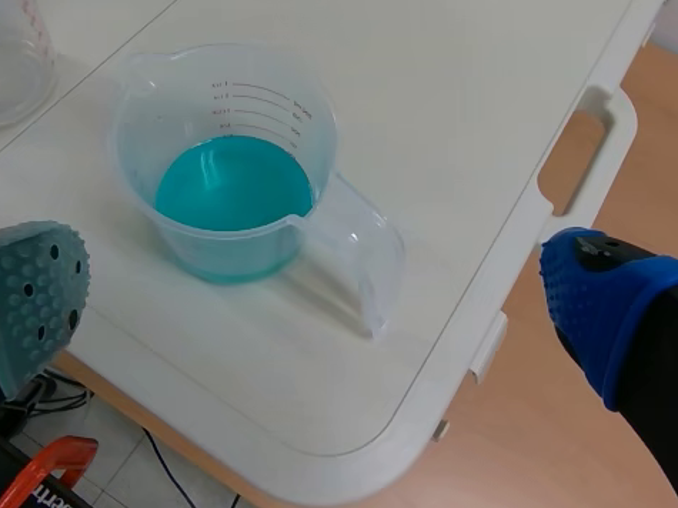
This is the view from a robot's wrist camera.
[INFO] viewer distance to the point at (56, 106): 32.8 centimeters
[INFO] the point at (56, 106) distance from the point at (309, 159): 15.9 centimeters
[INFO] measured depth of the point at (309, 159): 28.9 centimeters
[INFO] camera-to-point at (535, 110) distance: 37.4 centimeters
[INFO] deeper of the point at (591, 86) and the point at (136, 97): The point at (591, 86)
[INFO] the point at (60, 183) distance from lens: 31.2 centimeters
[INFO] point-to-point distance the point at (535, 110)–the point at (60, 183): 30.1 centimeters
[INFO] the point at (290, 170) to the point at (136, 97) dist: 8.4 centimeters
